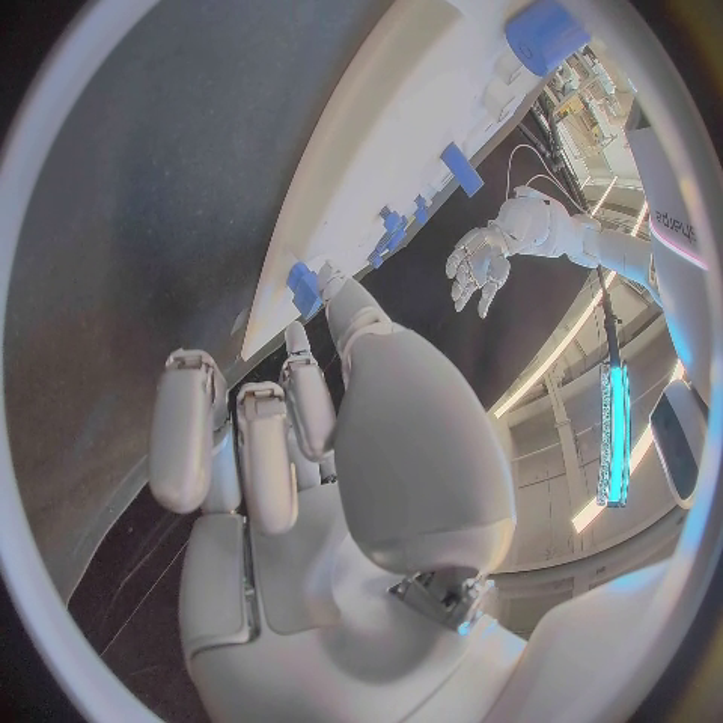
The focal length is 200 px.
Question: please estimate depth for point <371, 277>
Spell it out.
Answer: one hundred four centimetres

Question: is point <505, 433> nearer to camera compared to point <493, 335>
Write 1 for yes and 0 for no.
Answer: 0

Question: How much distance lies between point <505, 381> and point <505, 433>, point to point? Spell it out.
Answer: one hundred seventy-four centimetres

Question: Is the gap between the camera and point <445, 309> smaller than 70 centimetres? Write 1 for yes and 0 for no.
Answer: 0

